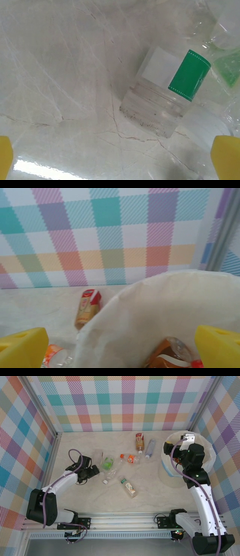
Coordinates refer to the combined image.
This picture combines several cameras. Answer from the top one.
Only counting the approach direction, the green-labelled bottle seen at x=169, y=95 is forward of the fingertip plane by 0.033 m.
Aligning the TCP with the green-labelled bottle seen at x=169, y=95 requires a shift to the right.
